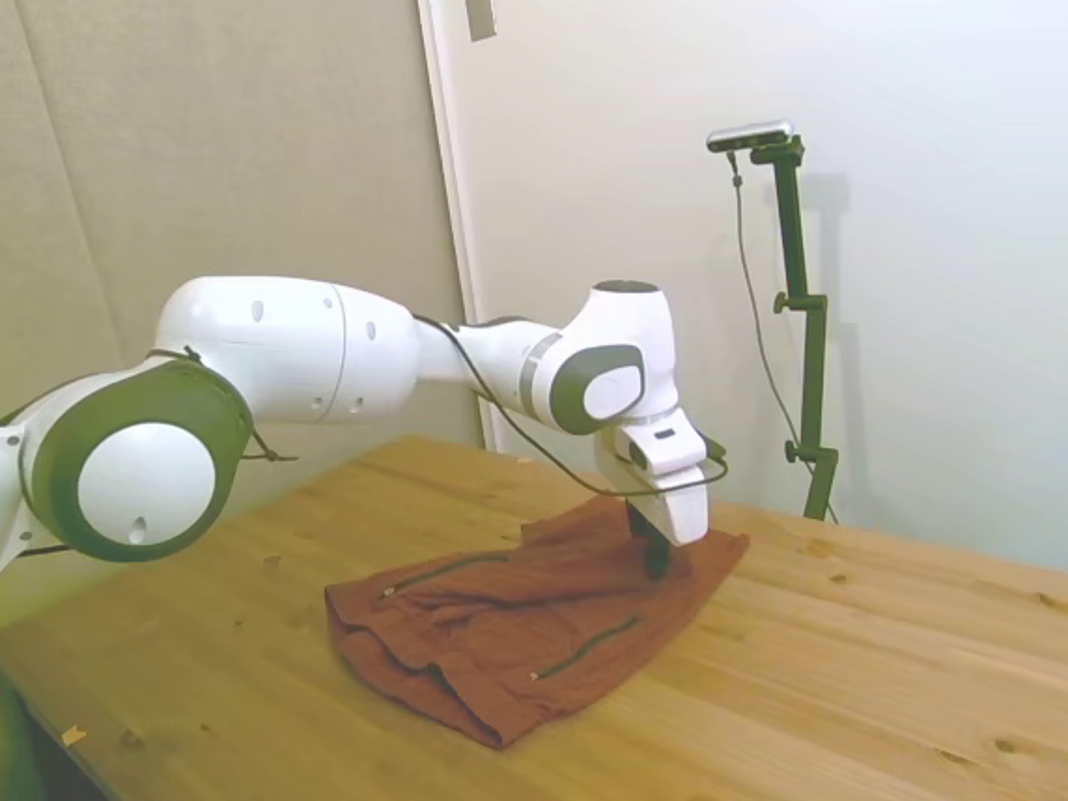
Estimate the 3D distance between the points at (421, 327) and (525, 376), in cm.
15.6
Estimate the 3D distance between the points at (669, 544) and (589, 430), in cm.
21.5
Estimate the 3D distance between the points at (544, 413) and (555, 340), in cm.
7.0
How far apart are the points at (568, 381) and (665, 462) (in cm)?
13.4
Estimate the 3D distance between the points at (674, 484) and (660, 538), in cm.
11.7
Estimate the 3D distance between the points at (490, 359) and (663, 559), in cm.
30.5
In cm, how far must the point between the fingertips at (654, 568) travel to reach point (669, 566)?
2.7
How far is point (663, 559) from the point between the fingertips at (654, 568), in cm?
3.7
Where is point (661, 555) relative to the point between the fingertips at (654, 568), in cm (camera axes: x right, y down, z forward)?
0.2, -2.5, -3.5
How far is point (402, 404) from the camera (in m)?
0.56
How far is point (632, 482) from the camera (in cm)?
80.6
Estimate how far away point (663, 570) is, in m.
0.83
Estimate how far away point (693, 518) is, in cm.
71.9
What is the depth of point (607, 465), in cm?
87.0
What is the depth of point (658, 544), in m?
0.81
